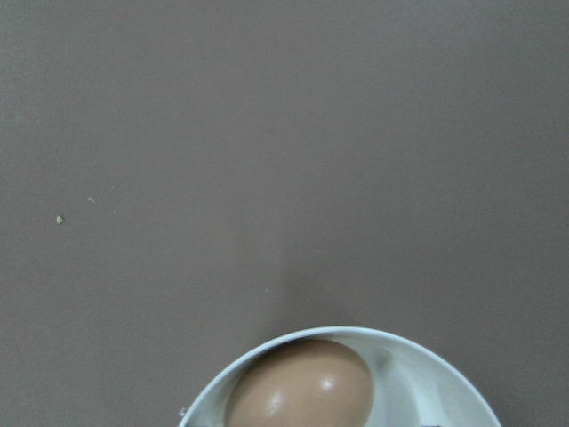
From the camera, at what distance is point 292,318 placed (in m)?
0.19

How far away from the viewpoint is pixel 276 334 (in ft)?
0.62

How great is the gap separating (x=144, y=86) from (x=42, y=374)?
0.14 metres

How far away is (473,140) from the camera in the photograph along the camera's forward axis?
199 millimetres

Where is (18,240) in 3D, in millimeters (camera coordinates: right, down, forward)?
(-123, 11, 190)

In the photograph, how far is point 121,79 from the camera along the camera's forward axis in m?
0.20

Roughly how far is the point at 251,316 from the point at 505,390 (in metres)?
0.12

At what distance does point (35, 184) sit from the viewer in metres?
0.19

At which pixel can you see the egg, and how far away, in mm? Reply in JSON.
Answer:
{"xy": [300, 387], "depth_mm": 149}

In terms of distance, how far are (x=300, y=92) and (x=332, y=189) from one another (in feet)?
0.16

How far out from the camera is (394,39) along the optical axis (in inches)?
7.97

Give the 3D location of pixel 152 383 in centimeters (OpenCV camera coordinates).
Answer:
(-6.0, 7.6, 18.6)

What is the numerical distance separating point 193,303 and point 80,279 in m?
0.05

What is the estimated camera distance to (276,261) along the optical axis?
0.629ft

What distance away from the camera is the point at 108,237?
0.19 m
